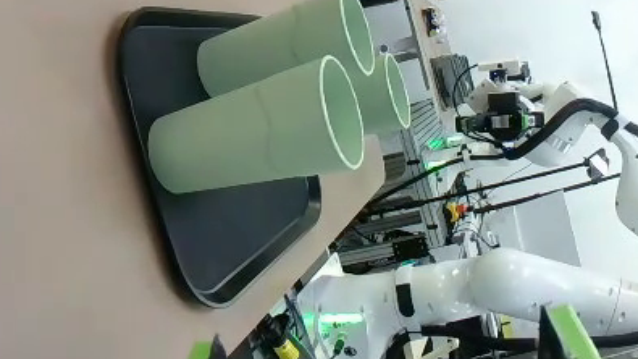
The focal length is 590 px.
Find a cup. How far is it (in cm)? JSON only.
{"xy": [293, 125], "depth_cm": 39.3}
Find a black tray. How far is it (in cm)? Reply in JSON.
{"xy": [225, 235], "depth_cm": 51.9}
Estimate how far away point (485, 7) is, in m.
3.081
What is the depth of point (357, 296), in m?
0.935
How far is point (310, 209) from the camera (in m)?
0.727
